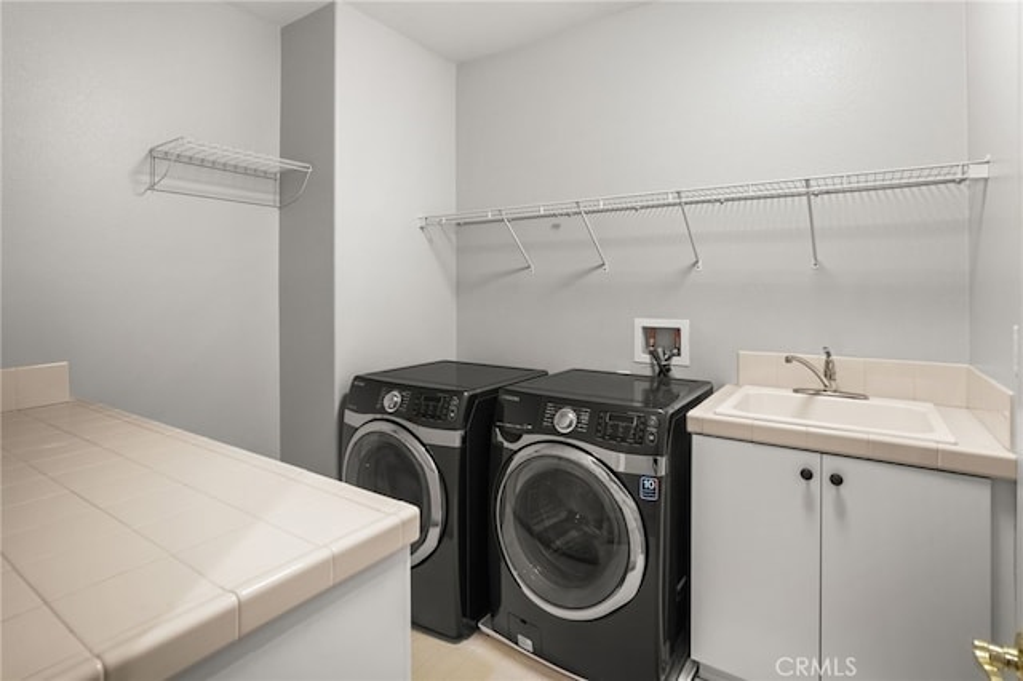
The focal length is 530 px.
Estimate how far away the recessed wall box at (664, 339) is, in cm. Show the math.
Endpoints: (633, 342), (689, 342)
Physical span ~ 24.8 cm
Span in pixels = 689 - 633 = 56 px
Distance from the camera = focal length * physical span / span in pixels = 530 * 24.8 / 56 = 234.7 cm
